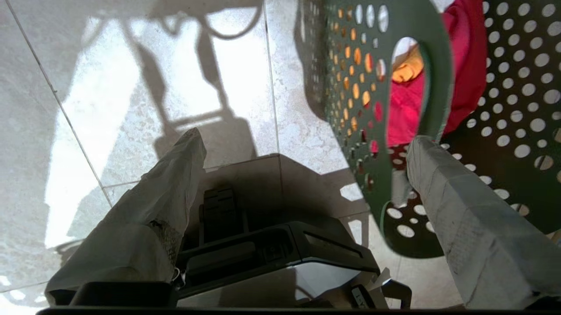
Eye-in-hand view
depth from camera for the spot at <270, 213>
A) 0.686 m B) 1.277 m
A
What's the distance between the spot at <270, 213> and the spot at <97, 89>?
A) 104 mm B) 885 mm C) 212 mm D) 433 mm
D
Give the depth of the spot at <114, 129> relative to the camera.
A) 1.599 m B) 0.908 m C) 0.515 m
C
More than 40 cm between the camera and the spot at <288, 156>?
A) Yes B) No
A
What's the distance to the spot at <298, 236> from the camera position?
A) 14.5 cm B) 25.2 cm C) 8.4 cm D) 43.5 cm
D
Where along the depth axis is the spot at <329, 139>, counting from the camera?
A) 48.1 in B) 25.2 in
B
